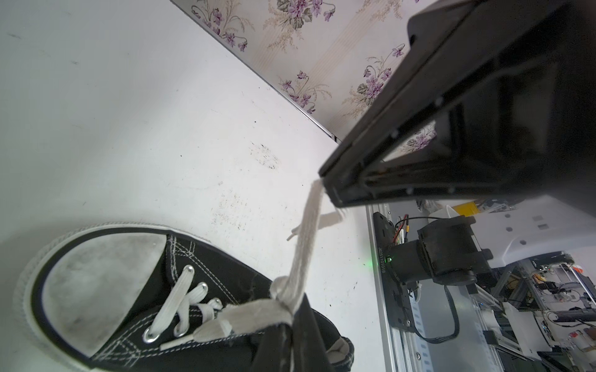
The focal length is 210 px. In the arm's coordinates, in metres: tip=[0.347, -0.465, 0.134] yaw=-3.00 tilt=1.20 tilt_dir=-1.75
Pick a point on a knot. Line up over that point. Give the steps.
Knot: pixel (284, 291)
Spot straight below the gripper: (220, 316)
Offset right in the image ≈ -0.009 m (as if seen from straight overhead; perspective puts the point's pixel right of the landing spot)
Offset up in the image ≈ 0.002 m
Image right, in the arm's axes = (cos(yaw), sin(yaw)) = (cos(-3.00), sin(-3.00)) = (-0.990, -0.141)
Image up, in the arm's axes = (-sin(yaw), cos(yaw)) = (0.141, -0.990)
Move = offset right * image right + offset up * image up = -0.009 * (-0.990, -0.141) + 0.002 * (0.141, -0.990) = (0.009, -0.001) m
New position = tip + move = (0.347, -0.465) + (0.009, -0.001) = (0.356, -0.466) m
Distance to move = sqrt(0.009^2 + (-0.001)^2) = 0.009 m
Lined up before the move (within 0.02 m)? 0.009 < 0.02, so yes
